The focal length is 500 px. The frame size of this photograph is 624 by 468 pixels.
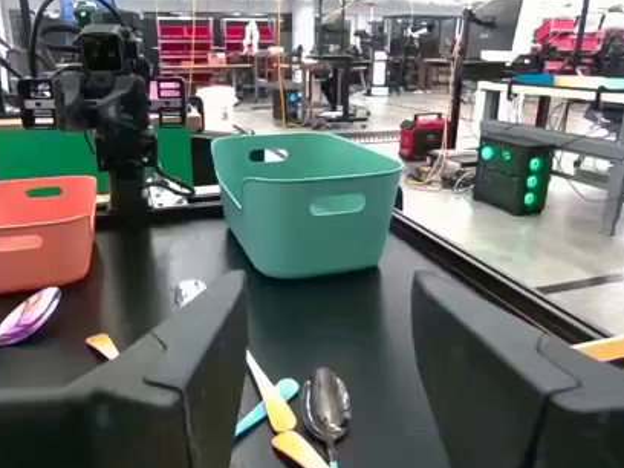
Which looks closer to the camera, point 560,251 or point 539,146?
point 560,251

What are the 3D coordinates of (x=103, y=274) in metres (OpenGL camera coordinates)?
(-0.240, -0.046, -0.555)

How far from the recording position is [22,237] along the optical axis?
0.477 metres

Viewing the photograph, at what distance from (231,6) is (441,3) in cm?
207.5

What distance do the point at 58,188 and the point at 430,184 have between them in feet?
12.619

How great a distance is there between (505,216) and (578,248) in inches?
23.95

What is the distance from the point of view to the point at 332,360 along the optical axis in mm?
407

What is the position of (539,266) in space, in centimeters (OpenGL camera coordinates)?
(120.2, -17.3, -272.1)

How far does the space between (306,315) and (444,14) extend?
522.0cm

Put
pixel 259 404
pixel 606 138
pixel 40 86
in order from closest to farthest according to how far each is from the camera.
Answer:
pixel 259 404 < pixel 40 86 < pixel 606 138

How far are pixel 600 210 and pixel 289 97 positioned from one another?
2.883 metres

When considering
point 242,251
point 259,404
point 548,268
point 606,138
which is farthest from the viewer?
point 606,138

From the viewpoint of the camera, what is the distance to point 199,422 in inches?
2.56

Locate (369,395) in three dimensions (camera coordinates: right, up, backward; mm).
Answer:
(41, -117, -366)

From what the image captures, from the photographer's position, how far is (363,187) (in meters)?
0.521

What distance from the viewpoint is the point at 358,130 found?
195.11 inches

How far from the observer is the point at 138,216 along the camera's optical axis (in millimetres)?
716

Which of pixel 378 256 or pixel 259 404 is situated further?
pixel 378 256

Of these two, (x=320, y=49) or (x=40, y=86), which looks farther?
(x=320, y=49)

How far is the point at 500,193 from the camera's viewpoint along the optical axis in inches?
139.45

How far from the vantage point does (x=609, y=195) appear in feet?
10.464

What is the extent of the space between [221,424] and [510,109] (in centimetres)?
423.4

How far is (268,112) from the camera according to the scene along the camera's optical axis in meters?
4.946
